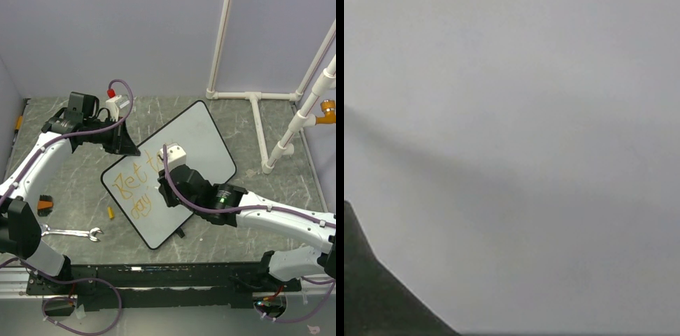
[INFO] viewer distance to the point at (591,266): 29 centimeters
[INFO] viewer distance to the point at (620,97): 24 centimeters
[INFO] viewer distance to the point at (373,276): 10 centimeters
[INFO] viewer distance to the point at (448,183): 24 centimeters
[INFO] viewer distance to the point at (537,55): 22 centimeters
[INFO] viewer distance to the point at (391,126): 22 centimeters
